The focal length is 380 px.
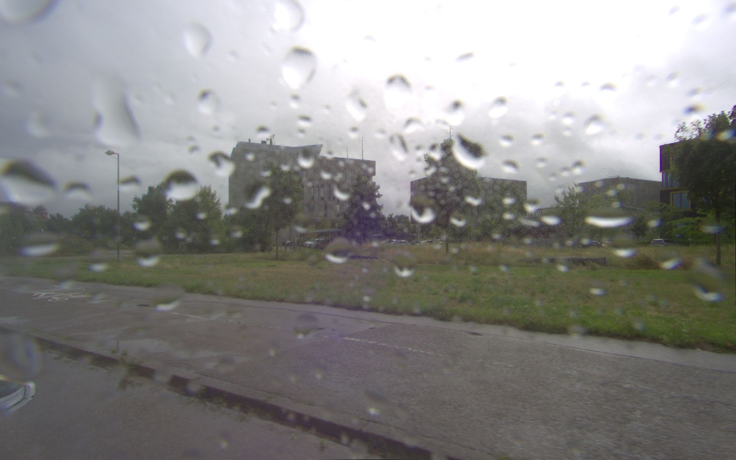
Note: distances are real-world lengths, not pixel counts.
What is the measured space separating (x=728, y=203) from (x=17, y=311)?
22999 mm

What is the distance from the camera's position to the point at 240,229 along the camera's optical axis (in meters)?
51.1

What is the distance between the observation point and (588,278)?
13.4 m

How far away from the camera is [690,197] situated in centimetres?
1686

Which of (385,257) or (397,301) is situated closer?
(397,301)

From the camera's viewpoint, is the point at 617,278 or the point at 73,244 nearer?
the point at 617,278

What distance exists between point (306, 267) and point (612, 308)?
1332cm

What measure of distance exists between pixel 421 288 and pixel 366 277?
10.8ft

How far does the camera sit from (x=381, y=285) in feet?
36.6

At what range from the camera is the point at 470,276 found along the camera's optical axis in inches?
567

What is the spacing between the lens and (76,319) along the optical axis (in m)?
6.66

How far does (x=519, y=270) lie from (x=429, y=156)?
8.37 meters

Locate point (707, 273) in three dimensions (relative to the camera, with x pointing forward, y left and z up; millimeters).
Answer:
(14256, -12831, -1336)

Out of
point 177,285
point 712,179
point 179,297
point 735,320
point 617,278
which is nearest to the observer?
point 735,320

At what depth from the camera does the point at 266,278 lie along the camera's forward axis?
40.0ft

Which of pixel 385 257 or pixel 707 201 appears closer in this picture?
pixel 707 201

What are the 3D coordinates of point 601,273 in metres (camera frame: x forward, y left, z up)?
(15.52, -9.60, -1.43)

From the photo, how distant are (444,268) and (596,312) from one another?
38.0 ft

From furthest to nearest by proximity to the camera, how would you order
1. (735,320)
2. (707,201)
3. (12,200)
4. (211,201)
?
(211,201), (12,200), (707,201), (735,320)

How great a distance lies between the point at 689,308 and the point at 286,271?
42.8 ft

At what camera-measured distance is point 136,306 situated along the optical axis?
7.83 m

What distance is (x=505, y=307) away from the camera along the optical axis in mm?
7145

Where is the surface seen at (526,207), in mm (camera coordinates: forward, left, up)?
(50330, -21087, 3818)
